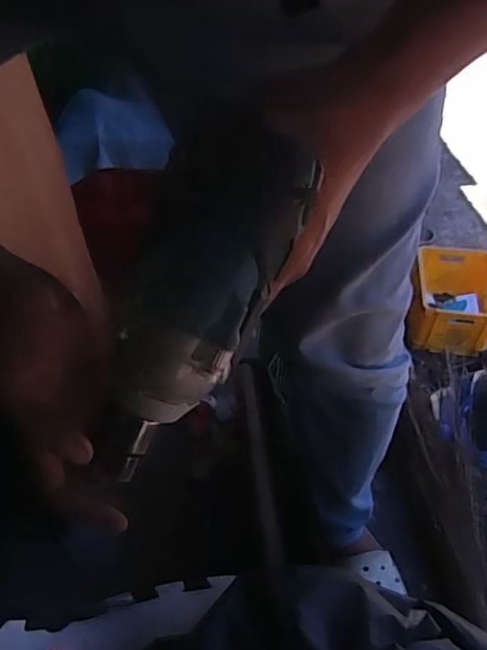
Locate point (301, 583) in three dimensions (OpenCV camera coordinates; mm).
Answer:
(59, 256, 530)

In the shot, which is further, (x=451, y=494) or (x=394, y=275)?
(x=451, y=494)

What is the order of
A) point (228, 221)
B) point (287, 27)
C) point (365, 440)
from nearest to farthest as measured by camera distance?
point (228, 221), point (287, 27), point (365, 440)

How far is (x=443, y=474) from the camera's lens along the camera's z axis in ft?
3.278

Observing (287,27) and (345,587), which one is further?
(345,587)

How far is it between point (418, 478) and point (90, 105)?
2.133m

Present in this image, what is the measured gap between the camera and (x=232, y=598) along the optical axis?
0.539 meters

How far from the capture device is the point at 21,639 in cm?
53.7

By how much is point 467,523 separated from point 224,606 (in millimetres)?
533

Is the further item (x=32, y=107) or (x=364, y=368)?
(x=32, y=107)

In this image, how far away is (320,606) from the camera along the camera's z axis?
50.6 centimetres

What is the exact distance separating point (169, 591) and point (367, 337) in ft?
1.144

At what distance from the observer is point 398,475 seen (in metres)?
1.045

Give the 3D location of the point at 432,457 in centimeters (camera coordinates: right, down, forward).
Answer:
(34.0, 24.5, 103.0)

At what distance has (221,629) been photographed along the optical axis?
51.0 cm

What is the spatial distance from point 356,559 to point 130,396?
0.703m

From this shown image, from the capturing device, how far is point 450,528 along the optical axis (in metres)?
0.901

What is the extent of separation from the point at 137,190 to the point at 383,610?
2.141 m

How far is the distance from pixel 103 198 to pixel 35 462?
4.475 ft

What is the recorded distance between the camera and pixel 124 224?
241.3cm

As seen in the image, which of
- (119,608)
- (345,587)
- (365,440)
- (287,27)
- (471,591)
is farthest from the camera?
(471,591)

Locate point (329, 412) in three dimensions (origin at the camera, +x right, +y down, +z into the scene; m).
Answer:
(0.103, 0.110, 0.696)

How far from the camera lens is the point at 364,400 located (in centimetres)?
64.5
